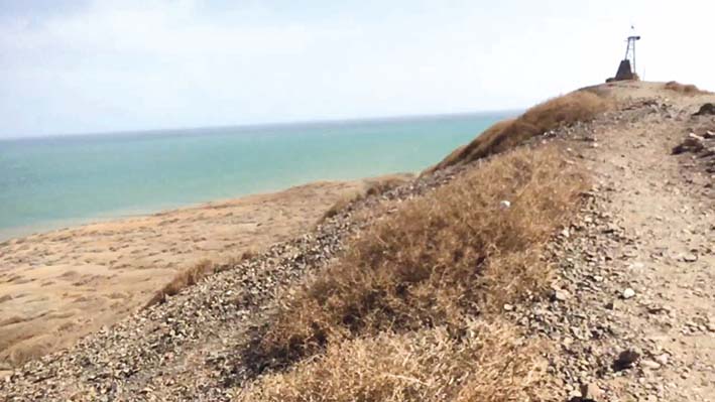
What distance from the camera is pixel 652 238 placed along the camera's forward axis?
6.05m

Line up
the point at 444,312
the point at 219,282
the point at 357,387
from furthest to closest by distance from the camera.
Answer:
1. the point at 219,282
2. the point at 444,312
3. the point at 357,387

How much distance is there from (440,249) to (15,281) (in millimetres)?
16686

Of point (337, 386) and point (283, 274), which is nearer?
point (337, 386)

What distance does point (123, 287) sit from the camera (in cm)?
1480

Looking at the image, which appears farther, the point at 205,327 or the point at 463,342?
the point at 205,327

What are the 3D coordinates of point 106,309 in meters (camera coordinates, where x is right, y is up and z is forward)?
(-6.06, -2.63, 12.67)

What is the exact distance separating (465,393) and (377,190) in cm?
1167

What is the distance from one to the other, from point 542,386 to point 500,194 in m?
3.46

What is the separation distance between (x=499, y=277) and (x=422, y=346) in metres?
1.55

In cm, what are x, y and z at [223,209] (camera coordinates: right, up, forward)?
(-751, -45, 2939)

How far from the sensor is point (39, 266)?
1920 cm

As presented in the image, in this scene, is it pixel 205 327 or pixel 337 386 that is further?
pixel 205 327

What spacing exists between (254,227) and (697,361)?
65.8 ft

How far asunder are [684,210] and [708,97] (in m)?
11.0

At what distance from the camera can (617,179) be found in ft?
26.7

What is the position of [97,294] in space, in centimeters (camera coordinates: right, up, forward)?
(-709, -256, 1431)

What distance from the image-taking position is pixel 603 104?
575 inches

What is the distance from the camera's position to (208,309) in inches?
307

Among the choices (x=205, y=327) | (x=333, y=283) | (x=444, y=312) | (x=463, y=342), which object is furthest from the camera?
(x=205, y=327)

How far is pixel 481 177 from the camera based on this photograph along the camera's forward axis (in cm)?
780

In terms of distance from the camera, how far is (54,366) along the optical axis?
800 cm

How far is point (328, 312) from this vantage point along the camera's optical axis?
5.23m
